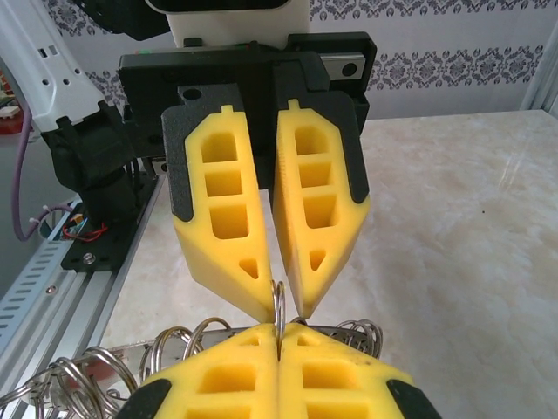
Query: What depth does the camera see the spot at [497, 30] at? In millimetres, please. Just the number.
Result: 634
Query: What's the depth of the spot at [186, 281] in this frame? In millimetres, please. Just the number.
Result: 381
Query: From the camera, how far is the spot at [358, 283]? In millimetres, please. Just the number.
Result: 367
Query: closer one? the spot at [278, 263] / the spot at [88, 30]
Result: spot at [278, 263]
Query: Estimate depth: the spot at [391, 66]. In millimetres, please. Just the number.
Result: 668
